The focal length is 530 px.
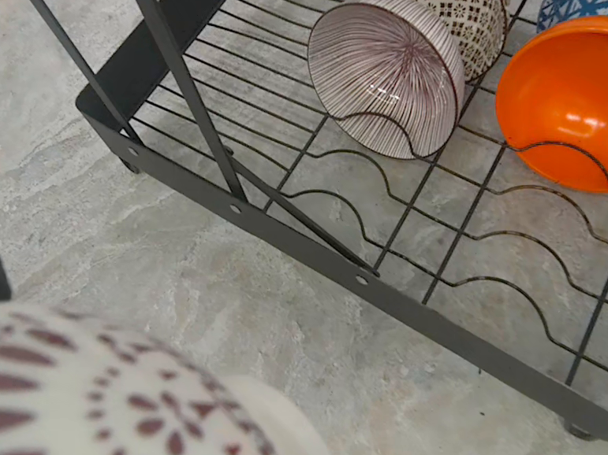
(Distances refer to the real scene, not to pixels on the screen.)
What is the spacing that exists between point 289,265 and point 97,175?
0.187 metres

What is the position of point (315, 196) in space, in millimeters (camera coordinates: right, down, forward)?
(8, -22, 400)

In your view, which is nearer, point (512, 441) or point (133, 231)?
point (512, 441)

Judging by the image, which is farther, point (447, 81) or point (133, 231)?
point (133, 231)

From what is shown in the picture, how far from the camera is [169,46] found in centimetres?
22.5

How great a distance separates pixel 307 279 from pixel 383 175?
88 millimetres

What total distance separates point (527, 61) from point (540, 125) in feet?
0.167

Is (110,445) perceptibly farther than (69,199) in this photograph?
No

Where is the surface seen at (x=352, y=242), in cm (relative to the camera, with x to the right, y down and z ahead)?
(3.4, 1.0, 37.9)

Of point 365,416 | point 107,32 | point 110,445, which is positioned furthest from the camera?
point 107,32

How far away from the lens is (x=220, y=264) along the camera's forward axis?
394mm

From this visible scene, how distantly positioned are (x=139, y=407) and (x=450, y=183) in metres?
0.345

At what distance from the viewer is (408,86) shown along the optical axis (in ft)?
1.279

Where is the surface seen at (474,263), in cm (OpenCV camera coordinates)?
(11.4, 2.3, 35.6)

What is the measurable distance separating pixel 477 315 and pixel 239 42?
30.7 centimetres

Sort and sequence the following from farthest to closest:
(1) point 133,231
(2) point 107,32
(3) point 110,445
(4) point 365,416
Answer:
(2) point 107,32 > (1) point 133,231 > (4) point 365,416 > (3) point 110,445

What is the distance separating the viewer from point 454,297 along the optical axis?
0.350 meters

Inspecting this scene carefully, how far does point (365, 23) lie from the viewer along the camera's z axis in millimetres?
365

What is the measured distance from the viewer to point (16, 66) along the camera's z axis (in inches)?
20.65

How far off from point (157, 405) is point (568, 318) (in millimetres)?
324

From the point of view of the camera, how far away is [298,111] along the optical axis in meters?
0.438

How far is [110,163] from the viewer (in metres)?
0.452

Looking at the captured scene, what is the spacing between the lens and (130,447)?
0.055 metres
